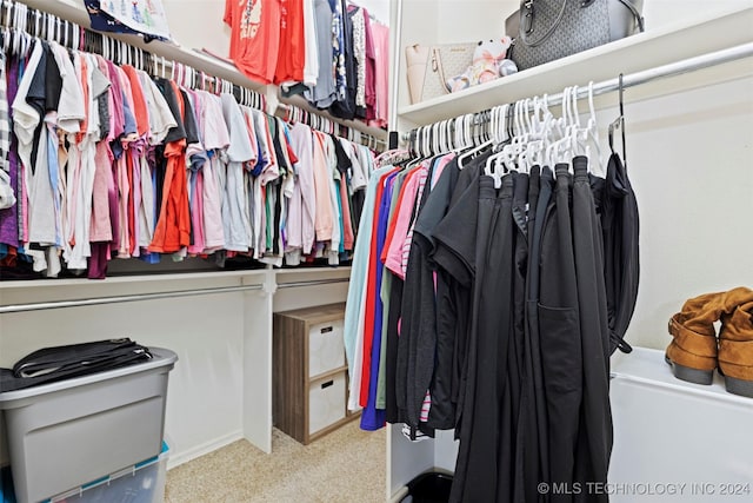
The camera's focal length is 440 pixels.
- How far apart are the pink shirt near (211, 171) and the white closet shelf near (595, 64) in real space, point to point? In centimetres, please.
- 123.6 centimetres.
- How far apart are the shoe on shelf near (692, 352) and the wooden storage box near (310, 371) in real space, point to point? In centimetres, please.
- 148.6 centimetres.
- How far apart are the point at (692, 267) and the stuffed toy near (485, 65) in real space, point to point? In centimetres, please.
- 79.5 centimetres.
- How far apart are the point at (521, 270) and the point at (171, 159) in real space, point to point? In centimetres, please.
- 118.2 centimetres.
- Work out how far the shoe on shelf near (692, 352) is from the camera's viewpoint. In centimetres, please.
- 94.9 centimetres.
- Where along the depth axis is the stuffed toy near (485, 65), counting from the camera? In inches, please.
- 50.0 inches.
